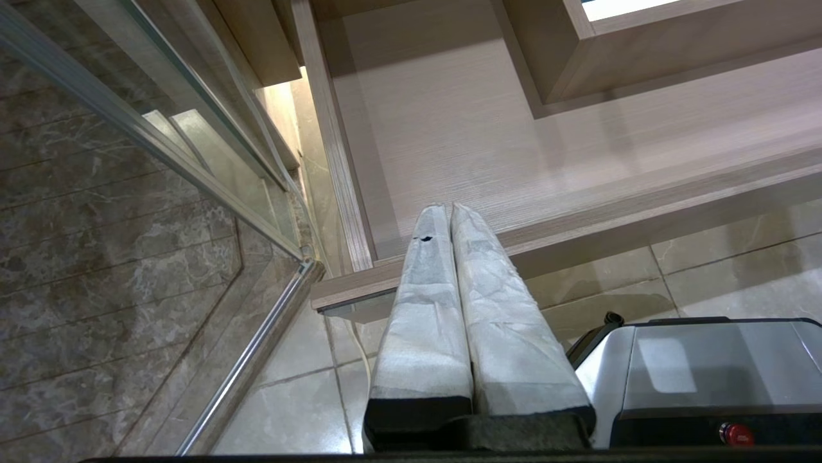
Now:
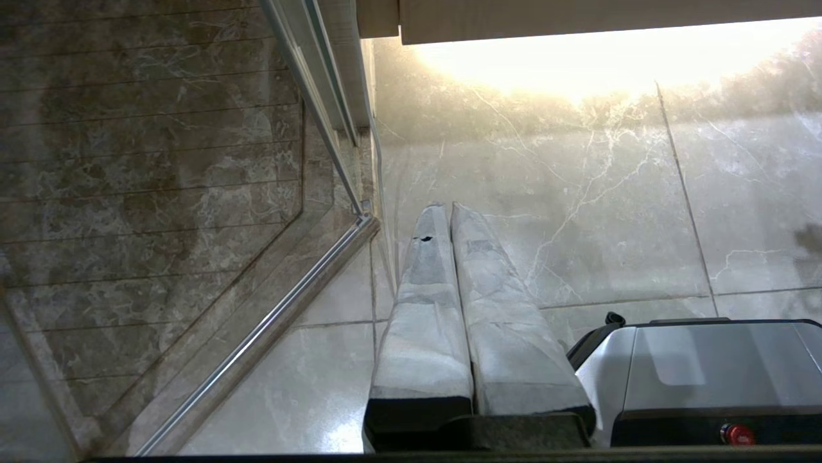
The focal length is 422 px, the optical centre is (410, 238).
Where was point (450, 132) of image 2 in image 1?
hidden
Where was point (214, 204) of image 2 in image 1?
[149, 276]
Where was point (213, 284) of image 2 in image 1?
[161, 361]
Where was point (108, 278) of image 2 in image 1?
[47, 376]
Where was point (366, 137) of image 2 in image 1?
[295, 180]
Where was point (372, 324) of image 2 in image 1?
[334, 369]
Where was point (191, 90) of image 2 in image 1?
[106, 161]
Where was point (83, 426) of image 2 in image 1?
out of view
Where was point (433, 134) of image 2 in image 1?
hidden
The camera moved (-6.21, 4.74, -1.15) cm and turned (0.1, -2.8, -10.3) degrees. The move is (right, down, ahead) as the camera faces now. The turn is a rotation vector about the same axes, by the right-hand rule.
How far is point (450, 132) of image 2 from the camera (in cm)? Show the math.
Same point in image 1: hidden, so can't triangulate
Depth ≈ 77.1 cm
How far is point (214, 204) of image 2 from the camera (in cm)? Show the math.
Same point in image 1: (149, 276)
Lens distortion: small
Without the rotation = (149, 276) rotated by (-0.1, 2.8, 10.3) degrees = (174, 232)
Shift in x = 174 - 214 = -40 px
Pixels from centre = 174 - 410 = -236 px
Depth = (focal length × move right - pixels from centre × move ahead) / shift = (422 × (-6.21) - (-236) × (-1.15)) / (-40) = (-2620.62 - 271.4) / (-40) = -2892.02 / (-40) = 72.3 cm
